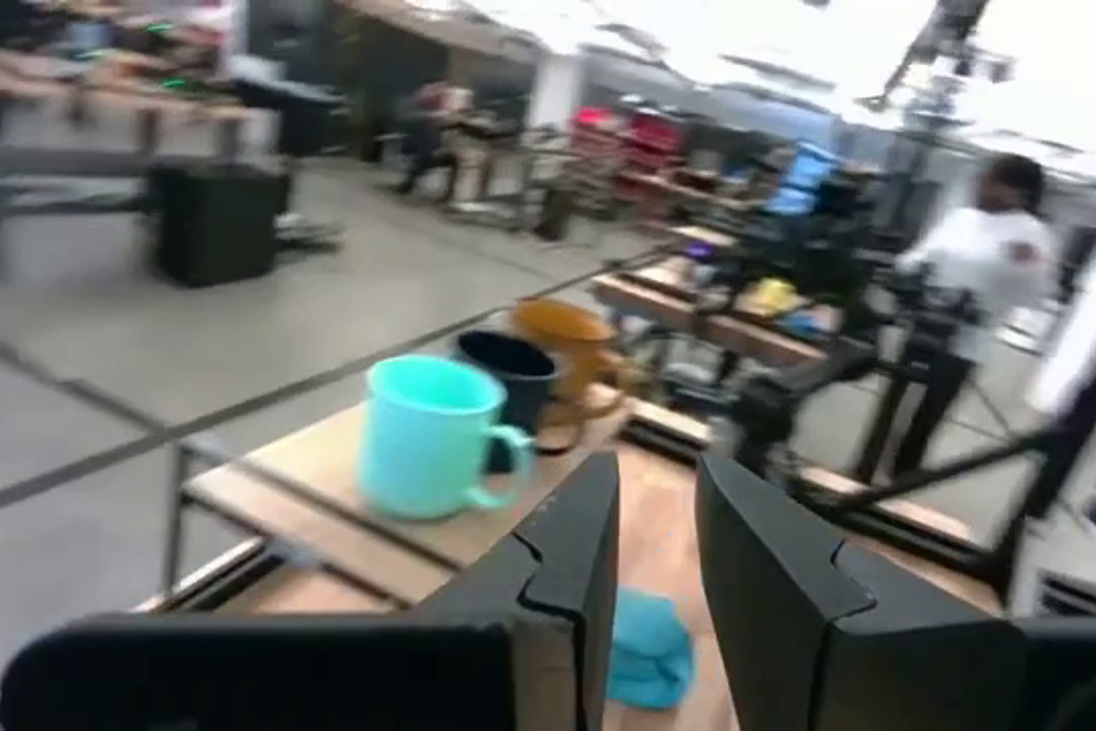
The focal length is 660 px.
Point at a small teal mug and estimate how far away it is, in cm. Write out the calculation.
Location: (429, 453)
Opposite edges: (364, 437), (530, 437)
Span in pixels = 530 − 364 = 166 px
True span ≈ 10.7 cm
Distance = focal length × true span ÷ span in pixels = 660 × 10.7 ÷ 166 = 42.5 cm
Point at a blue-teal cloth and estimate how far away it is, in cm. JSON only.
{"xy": [650, 673], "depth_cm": 55.4}
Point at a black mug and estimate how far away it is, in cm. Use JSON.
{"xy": [502, 354], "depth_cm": 57.1}
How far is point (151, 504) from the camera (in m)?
1.767
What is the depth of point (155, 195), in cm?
318.9
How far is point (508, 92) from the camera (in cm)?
579.6
